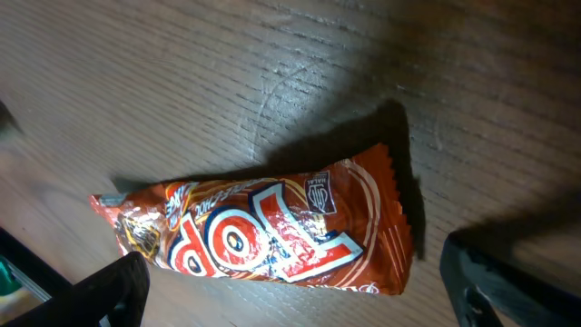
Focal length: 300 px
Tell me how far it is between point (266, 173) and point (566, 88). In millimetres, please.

~90 mm.

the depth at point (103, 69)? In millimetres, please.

~133 mm.

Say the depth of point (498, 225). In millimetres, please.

~84 mm.

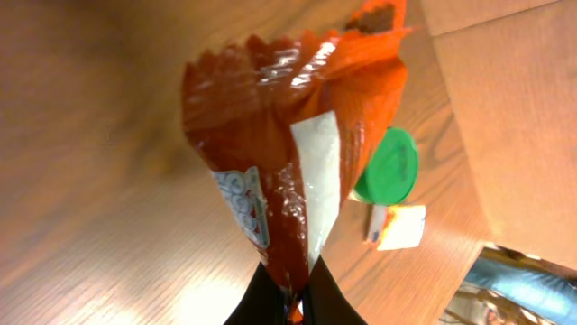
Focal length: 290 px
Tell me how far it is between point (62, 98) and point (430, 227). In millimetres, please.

~455 mm.

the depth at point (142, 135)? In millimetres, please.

~226 mm.

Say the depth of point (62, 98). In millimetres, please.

~198 mm.

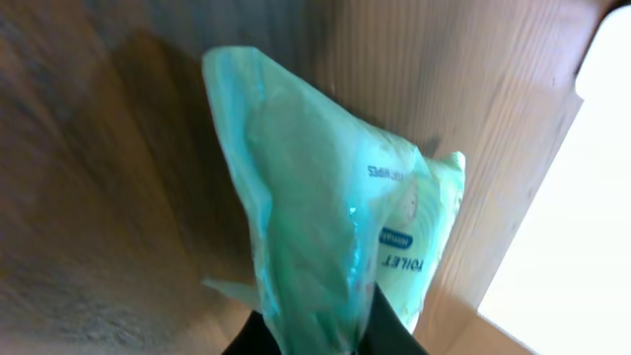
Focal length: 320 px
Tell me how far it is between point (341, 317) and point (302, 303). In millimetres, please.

~9 mm.

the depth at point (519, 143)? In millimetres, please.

~286 mm.

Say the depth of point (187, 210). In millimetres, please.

~79 mm.

